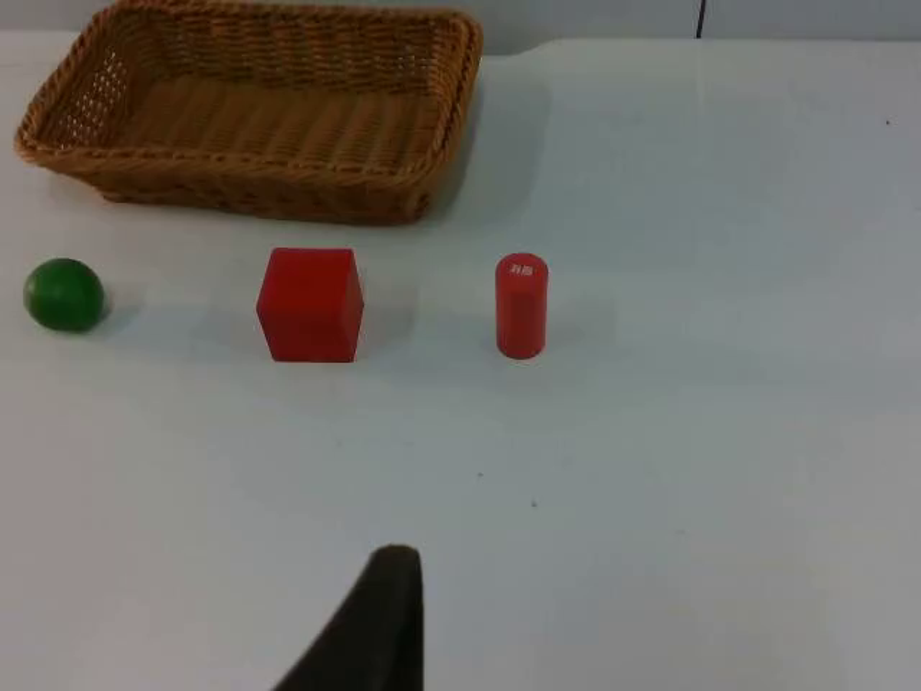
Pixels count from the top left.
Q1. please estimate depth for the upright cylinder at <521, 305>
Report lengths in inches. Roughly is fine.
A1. It's roughly 19 in from the lens.

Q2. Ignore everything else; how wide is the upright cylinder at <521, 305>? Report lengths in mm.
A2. Probably around 29 mm.

